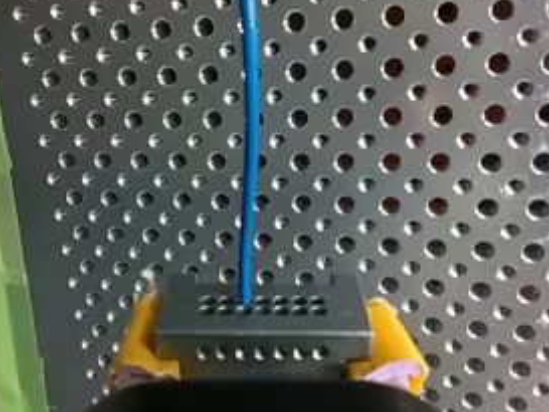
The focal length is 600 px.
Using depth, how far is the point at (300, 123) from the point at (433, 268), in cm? ~9 cm.
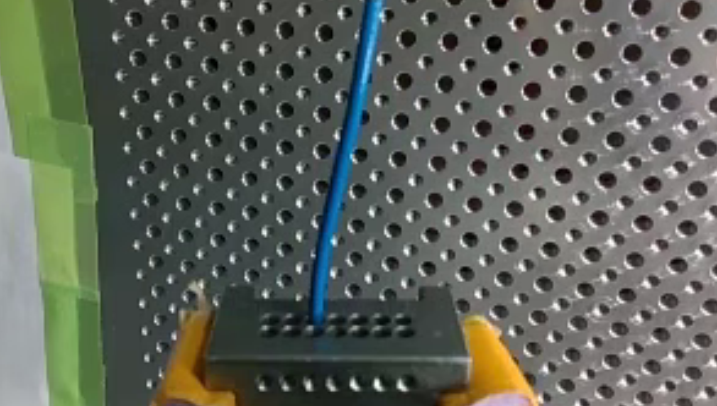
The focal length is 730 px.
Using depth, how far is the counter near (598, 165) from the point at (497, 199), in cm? ~5 cm.
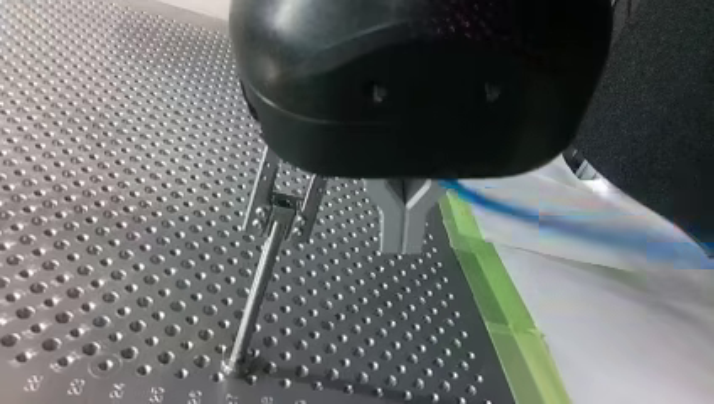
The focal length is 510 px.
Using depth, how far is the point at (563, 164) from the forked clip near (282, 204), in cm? ~72 cm.
